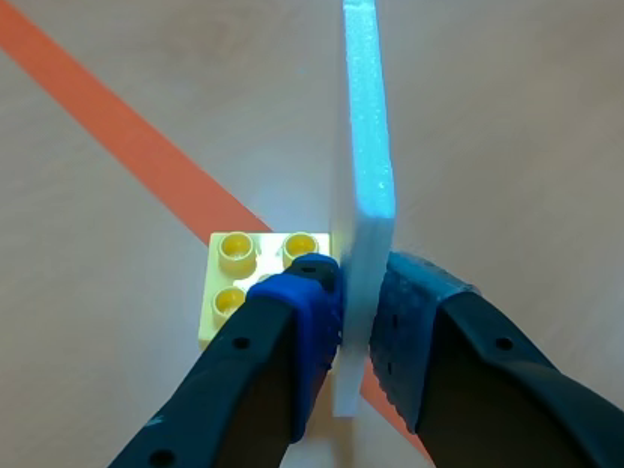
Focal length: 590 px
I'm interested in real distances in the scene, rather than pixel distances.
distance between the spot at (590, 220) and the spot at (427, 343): 13 cm
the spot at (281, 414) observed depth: 10 cm
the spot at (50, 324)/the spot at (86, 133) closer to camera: the spot at (50, 324)
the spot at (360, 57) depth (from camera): 10 cm
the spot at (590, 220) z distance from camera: 20 cm
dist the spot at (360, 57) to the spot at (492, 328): 5 cm
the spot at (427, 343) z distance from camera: 10 cm
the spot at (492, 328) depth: 9 cm
